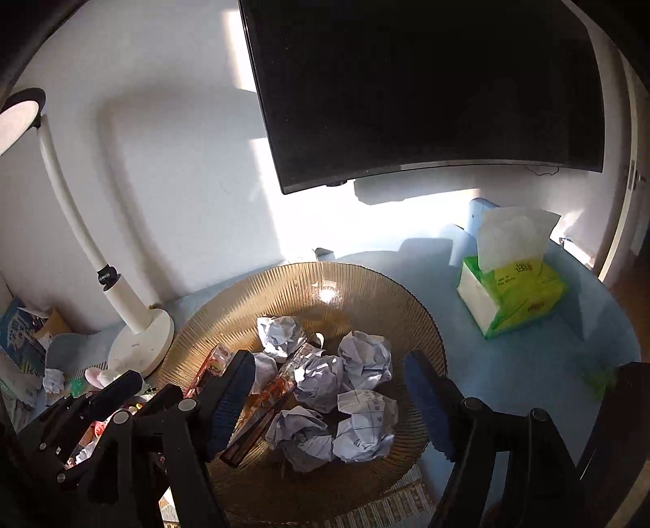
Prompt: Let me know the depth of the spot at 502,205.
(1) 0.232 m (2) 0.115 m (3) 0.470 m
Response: 3

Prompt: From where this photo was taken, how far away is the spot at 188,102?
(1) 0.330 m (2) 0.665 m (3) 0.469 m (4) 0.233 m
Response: 4

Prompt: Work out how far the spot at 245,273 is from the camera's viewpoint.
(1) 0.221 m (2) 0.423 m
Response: 2

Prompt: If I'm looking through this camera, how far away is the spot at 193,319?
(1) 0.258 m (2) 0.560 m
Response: 1

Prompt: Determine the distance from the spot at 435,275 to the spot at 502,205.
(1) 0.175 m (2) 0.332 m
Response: 2

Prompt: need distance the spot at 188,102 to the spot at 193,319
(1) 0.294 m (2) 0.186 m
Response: 1

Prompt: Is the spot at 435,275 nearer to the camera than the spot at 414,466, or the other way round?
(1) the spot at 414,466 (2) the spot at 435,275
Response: 1

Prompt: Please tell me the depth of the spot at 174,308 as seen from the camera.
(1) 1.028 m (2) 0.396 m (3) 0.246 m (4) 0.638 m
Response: 2

